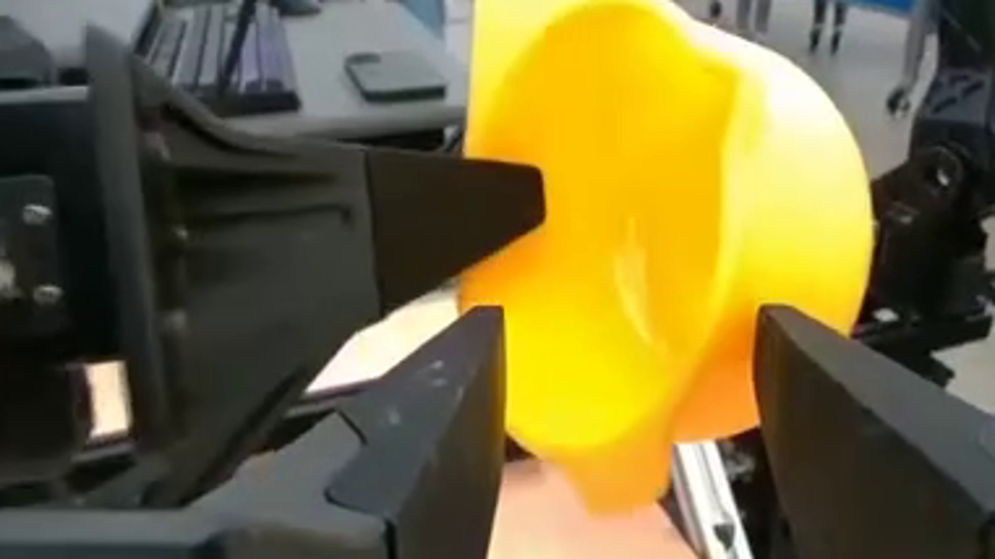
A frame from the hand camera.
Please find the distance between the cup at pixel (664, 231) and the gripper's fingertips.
32 millimeters, roughly.

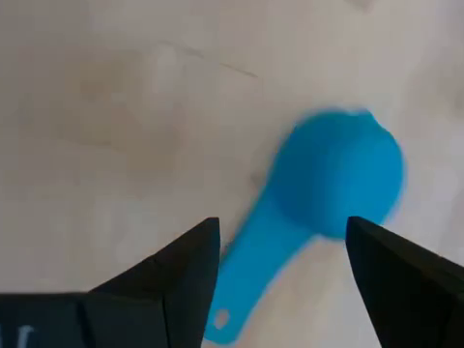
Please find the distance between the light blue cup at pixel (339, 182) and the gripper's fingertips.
43 millimeters, roughly.

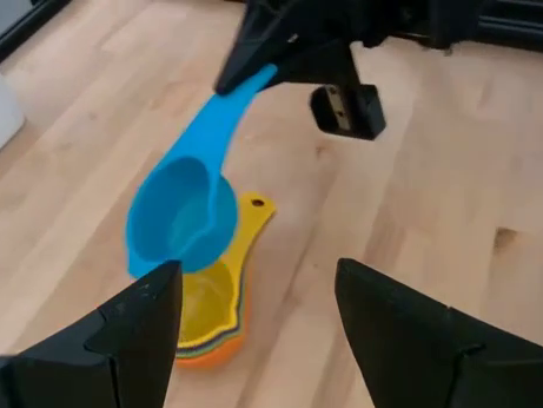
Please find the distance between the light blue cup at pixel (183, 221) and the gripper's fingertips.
118 millimeters, roughly.

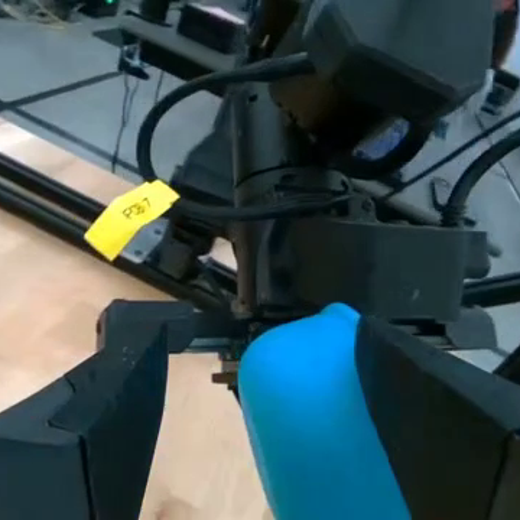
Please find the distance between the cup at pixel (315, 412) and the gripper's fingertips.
20 millimeters, roughly.

